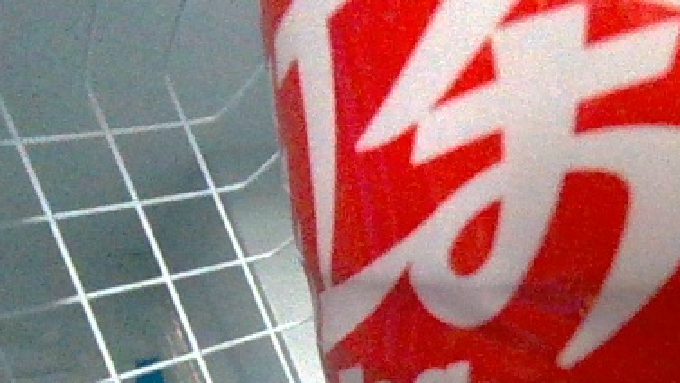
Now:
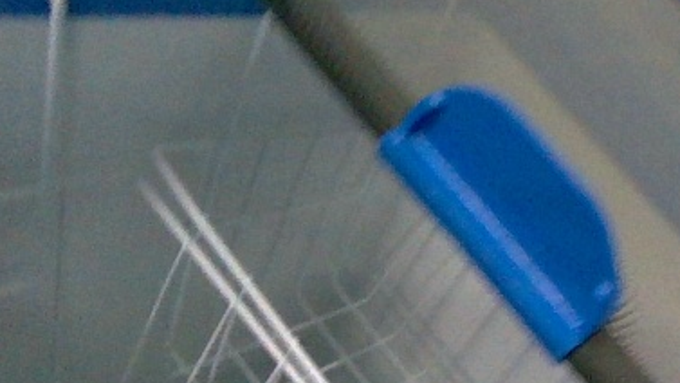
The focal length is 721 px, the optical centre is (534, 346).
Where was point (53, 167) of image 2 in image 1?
out of view
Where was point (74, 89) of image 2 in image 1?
out of view
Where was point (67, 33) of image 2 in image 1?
out of view
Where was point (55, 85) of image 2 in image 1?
out of view
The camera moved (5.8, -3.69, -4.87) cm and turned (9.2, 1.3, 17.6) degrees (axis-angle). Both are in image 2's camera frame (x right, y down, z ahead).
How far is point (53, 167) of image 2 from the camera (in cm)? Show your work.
In image 1: out of view, so can't triangulate
Depth ≈ 33.0 cm
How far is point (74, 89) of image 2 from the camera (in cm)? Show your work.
In image 1: out of view, so can't triangulate
Depth ≈ 31.2 cm
